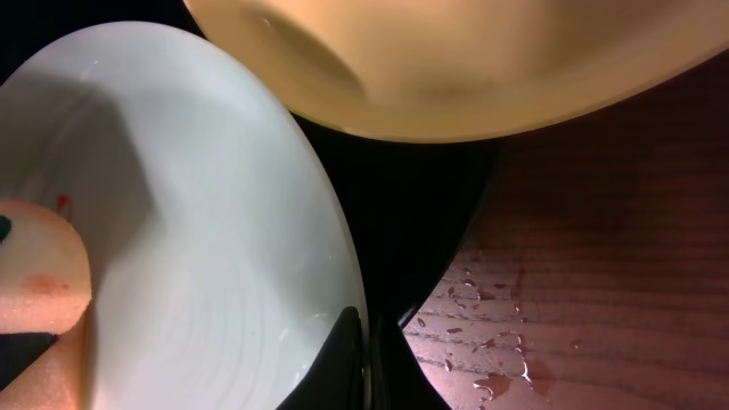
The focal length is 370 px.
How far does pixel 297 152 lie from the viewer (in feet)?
0.35

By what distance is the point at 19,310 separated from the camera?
0.343 ft

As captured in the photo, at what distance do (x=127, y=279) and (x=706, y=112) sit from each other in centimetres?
20.0

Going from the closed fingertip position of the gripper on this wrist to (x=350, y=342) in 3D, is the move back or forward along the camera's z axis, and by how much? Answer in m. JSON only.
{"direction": "back", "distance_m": 0.022}

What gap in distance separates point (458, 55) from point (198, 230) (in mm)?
104

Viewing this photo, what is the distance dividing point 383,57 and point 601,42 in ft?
0.21

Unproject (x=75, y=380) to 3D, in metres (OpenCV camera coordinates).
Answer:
(-0.109, 0.068, 0.140)

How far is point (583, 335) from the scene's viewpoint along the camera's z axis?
12.1 centimetres

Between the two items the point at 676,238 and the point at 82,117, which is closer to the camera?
the point at 676,238

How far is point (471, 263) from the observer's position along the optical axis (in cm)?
12.7

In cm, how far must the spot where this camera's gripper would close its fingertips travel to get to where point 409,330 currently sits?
4.5

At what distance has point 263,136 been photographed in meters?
0.11

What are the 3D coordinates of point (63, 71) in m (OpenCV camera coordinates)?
(-0.105, -0.047, 0.130)

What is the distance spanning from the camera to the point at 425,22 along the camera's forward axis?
0.11 meters

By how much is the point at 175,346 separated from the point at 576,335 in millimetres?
140

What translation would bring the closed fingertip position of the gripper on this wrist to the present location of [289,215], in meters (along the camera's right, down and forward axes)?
(-0.021, -0.031, 0.017)

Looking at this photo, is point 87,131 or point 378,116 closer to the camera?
point 378,116

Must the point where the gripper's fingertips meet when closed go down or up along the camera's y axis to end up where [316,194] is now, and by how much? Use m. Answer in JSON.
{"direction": "up", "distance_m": 0.038}

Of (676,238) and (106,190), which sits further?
(106,190)

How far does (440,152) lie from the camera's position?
0.402 feet

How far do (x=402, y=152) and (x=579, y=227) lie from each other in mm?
62

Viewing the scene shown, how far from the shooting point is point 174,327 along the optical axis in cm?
13.4

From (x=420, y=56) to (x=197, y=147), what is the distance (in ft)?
0.26

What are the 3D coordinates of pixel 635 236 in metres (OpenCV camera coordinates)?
(0.086, 0.010, 0.115)

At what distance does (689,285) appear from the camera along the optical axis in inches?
4.46
